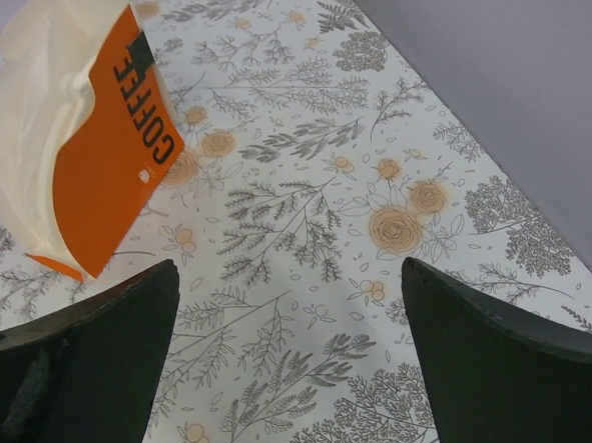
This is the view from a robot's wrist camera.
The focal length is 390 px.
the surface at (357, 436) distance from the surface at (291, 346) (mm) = 65
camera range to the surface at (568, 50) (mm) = 272
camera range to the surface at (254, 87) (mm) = 362
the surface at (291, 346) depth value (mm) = 254
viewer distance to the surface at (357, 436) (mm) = 231
